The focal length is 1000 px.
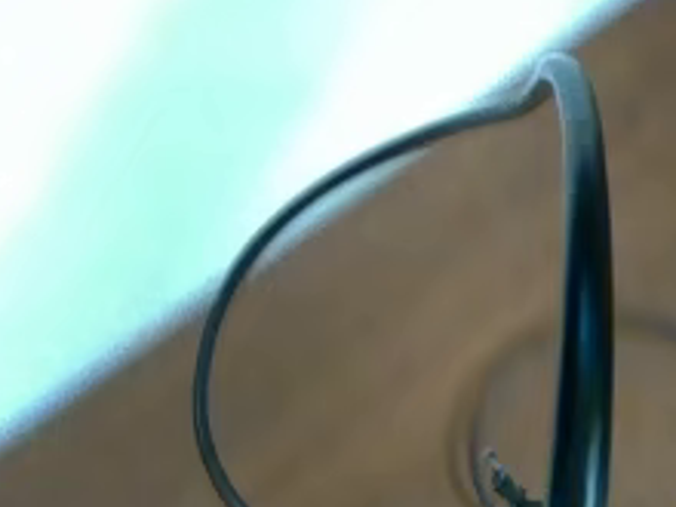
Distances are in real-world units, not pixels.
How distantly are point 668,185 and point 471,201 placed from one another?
0.116 m

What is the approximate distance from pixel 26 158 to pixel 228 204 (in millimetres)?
125

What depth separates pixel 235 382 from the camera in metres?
0.549

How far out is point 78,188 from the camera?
484 mm

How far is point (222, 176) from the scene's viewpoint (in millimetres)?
536

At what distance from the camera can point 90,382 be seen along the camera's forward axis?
566 millimetres

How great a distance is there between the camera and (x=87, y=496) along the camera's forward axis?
1.751 feet

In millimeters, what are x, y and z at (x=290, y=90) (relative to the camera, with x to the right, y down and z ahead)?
(-22, -83, 521)

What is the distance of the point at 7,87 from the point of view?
42.4 cm

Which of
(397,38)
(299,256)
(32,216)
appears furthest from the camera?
(299,256)

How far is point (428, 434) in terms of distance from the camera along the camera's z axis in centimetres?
51.3

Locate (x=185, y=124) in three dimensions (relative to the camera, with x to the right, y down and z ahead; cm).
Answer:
(-6.8, -6.1, 49.5)

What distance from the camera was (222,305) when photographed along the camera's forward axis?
22.57 inches

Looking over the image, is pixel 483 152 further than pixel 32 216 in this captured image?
Yes

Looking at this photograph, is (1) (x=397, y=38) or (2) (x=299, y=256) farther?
(2) (x=299, y=256)

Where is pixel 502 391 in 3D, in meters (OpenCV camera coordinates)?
(0.086, 0.072, 0.517)

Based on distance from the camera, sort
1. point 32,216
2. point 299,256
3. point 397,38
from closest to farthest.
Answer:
point 32,216 < point 397,38 < point 299,256

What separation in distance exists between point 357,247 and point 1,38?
23.1 centimetres

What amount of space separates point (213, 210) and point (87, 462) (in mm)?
139

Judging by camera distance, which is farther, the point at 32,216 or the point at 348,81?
the point at 348,81

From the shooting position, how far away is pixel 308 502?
508mm

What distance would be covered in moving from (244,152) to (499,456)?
0.201 meters

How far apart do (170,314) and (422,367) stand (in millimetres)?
142
